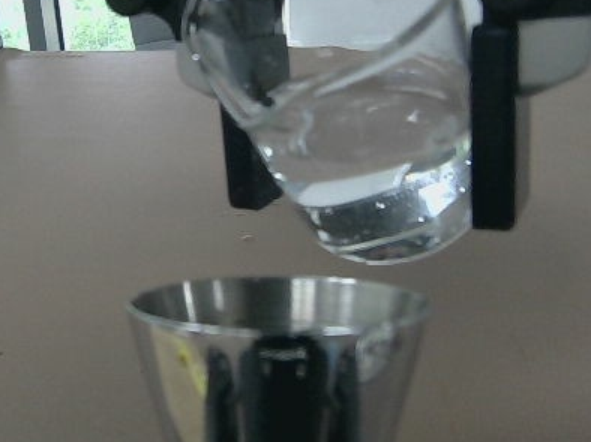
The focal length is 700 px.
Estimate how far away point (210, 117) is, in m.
0.844
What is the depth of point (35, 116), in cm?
87.6
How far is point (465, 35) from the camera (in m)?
0.123
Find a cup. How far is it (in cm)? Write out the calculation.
Location: (324, 27)
Endpoints: (207, 81), (468, 74)
Size in the image = √((468 - 207)² + (81 - 74)²) = 261 px
Actual size ≈ 4.7 cm
Depth = focal length × actual size / size in the image = 700 × 4.7 / 261 = 12.6 cm
